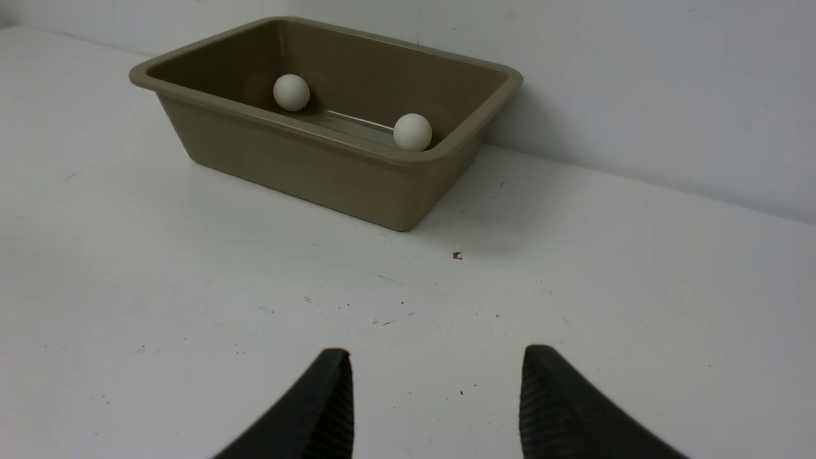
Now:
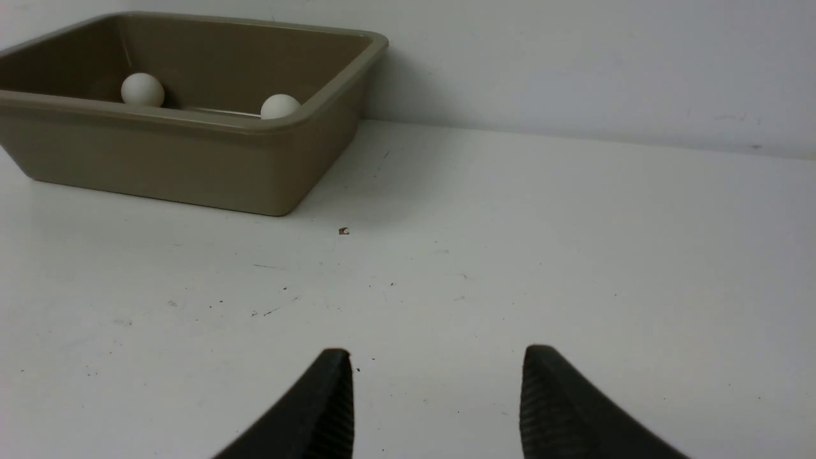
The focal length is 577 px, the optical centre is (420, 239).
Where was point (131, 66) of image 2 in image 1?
[285, 66]
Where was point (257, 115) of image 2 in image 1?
[389, 128]
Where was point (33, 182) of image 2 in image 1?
[194, 164]
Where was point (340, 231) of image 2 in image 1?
[454, 255]
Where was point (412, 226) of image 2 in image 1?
[520, 261]
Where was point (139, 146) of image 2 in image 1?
[294, 154]
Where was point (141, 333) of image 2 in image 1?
[280, 322]
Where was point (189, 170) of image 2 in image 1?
[332, 180]
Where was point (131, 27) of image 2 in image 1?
[291, 32]
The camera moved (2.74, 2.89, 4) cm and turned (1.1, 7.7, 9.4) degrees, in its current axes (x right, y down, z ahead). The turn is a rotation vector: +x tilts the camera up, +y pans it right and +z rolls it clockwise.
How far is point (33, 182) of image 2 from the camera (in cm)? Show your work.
In image 1: (194, 164)
Lens distortion: small
Without the rotation = (194, 164) rotated by (-1.1, -7.7, -9.4) degrees = (91, 218)
Shift in x = 91 - 33 = 58 px
Pixels from centre = 91 - 420 = -329 px
Depth = (focal length * move right - pixels from centre * move ahead) / shift = (577 * 2.74 - (-329) * 4) / 58 = (1580.98 - (-1316)) / 58 = 2896.98 / 58 = 49.9 cm
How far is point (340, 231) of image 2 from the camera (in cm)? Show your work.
In image 1: (454, 255)
Lens distortion: small
Without the rotation = (454, 255) rotated by (-1.1, -7.7, -9.4) degrees = (380, 267)
Shift in x = 380 - 340 = 40 px
Pixels from centre = 380 - 420 = -40 px
Depth = (focal length * move right - pixels from centre * move ahead) / shift = (577 * 2.74 - (-40) * 4) / 40 = (1580.98 - (-160)) / 40 = 1740.98 / 40 = 43.5 cm
